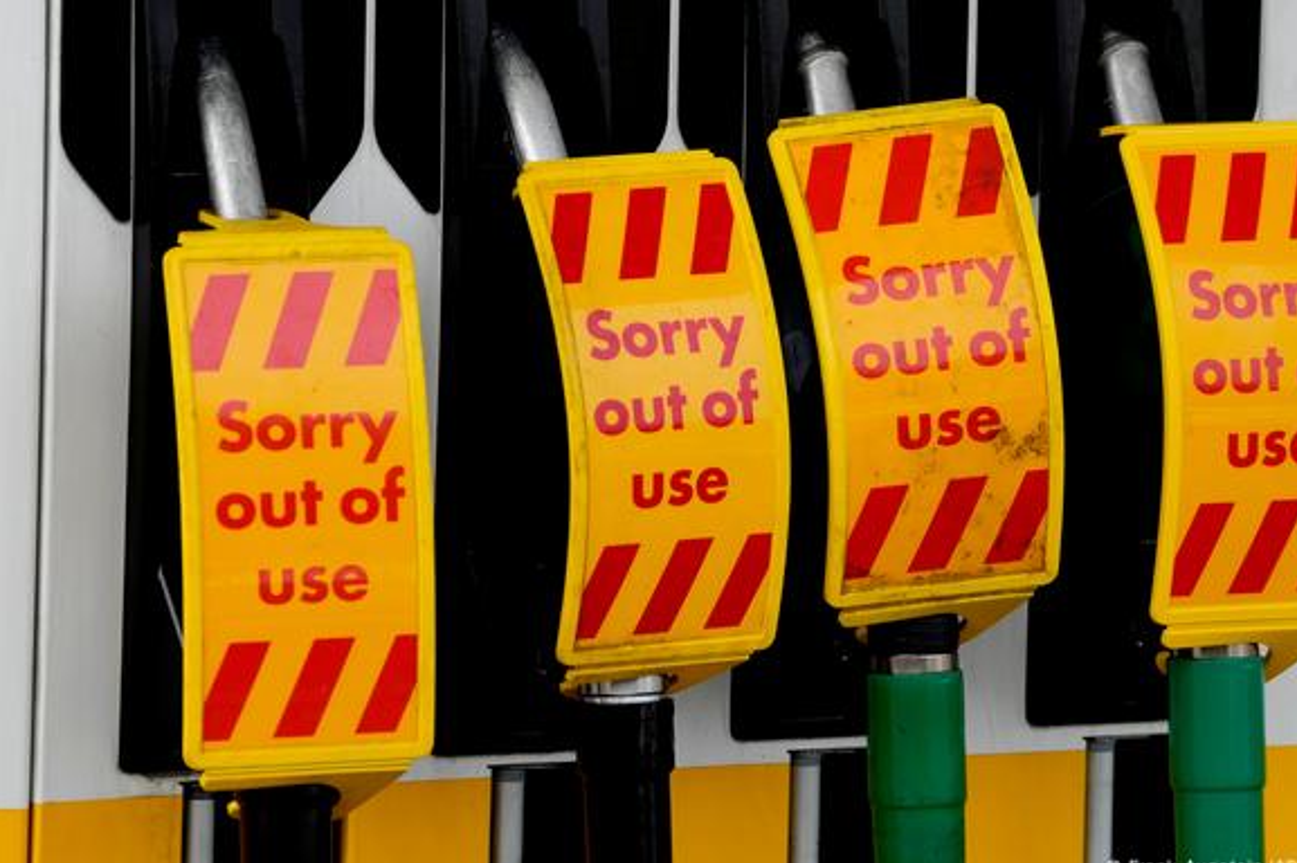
How far is the plastic sign cover located at column 300, row 502 from me, looking through this camera in metres? Answer in a sentence. As far as I can tell, the plastic sign cover located at column 300, row 502 is 1.74 m from the camera.
How much distance separates the camera from the metal nozzle spout located at column 228, row 138 in metres? Answer in a sentence. Seen from the camera, the metal nozzle spout located at column 228, row 138 lies at a depth of 1.83 m.
camera to the spot at pixel column 596, row 362 distance pls
Measure in metres. Answer in a sentence. From where the picture was taken, the spot at pixel column 596, row 362 is about 1.79 m away.
What's the distance between the metal nozzle spout located at column 228, row 138 and the plastic sign cover located at column 300, row 502 in metres? Answer in a sentence. The vector from the metal nozzle spout located at column 228, row 138 to the plastic sign cover located at column 300, row 502 has a length of 0.20 m.
Depth estimate for the spot at pixel column 255, row 621, please. Measure in metres. Answer in a sentence. The spot at pixel column 255, row 621 has a depth from the camera of 1.73 m.
Find the distance between the spot at pixel column 1, row 318 and the camera. Measure in metres. Answer in a sentence. Measured from the camera, the spot at pixel column 1, row 318 is 1.83 m away.
How far away does the spot at pixel column 360, row 751 sit from the point where this was shot in metres? Answer in a sentence. In this image, the depth of the spot at pixel column 360, row 751 is roughly 1.76 m.
